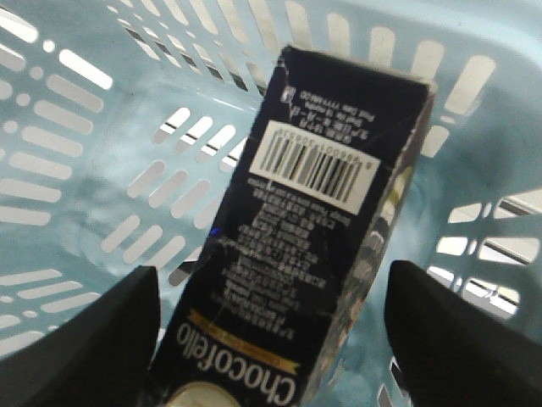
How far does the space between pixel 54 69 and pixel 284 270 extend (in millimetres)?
214

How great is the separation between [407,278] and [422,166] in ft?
0.469

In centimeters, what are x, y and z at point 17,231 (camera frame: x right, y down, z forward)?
(-16.1, 2.6, 26.8)

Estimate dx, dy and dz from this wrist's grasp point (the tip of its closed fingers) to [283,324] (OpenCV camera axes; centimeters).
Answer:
(0.3, 0.2, -2.1)

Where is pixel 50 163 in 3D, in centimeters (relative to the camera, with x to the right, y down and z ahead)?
(-14.2, -1.7, 27.1)

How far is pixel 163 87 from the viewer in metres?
0.297

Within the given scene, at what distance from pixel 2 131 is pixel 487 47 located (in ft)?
0.783

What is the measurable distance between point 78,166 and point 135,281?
21.7 centimetres

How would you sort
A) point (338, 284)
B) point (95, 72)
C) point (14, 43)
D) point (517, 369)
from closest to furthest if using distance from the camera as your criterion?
point (517, 369), point (338, 284), point (14, 43), point (95, 72)

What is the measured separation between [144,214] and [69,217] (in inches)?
2.14

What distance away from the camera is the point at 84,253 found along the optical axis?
29.2cm

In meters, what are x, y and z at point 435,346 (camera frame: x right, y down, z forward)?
(0.036, 0.034, 0.091)

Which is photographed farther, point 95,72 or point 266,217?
point 95,72

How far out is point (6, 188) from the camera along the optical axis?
9.85 inches

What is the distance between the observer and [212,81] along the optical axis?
0.901ft

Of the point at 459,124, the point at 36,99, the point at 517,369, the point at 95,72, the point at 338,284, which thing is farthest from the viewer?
the point at 95,72

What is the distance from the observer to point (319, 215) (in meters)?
0.101

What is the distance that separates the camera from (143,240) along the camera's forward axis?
11.28 inches

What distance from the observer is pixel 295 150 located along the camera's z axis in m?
0.104

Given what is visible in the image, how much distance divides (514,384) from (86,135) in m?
0.285

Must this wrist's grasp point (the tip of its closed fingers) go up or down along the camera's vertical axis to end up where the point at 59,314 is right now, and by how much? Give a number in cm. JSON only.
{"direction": "down", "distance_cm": 3.9}

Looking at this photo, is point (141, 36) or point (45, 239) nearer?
point (141, 36)

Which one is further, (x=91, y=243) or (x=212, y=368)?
(x=91, y=243)

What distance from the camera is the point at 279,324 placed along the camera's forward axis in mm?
100

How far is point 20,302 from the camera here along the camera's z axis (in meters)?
0.229

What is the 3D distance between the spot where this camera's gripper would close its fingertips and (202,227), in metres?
0.166

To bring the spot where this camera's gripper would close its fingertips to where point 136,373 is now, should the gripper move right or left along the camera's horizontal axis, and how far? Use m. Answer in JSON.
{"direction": "left", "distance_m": 0.033}
